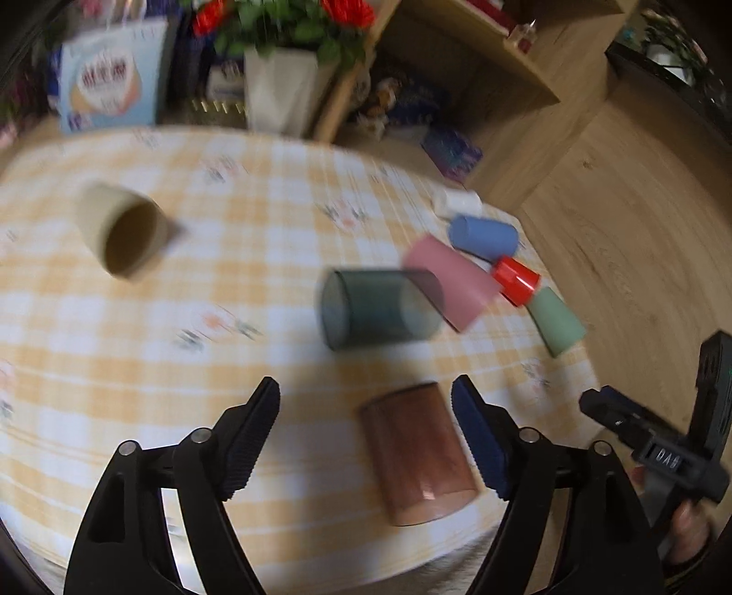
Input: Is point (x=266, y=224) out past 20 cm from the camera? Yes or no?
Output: yes
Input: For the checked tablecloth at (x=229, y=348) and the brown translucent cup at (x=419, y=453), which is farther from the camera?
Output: checked tablecloth
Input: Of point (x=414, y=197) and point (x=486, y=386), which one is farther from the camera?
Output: point (x=414, y=197)
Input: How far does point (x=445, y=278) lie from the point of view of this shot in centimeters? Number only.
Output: 28.2
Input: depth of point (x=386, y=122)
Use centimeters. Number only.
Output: 61.0
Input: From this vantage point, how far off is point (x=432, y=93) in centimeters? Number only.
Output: 60.5
